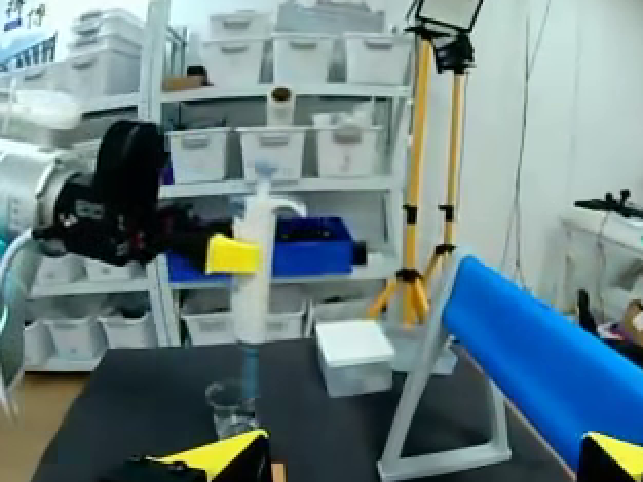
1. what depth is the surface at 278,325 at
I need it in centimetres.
Depth: 204.3 centimetres.
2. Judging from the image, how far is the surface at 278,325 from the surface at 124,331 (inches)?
Looks like 31.4 inches.
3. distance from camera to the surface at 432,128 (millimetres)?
Looks like 2343 millimetres.
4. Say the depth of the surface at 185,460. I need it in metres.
Its depth is about 0.122 metres.
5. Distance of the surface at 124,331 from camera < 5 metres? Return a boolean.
True
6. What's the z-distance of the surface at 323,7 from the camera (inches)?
Around 86.1 inches.
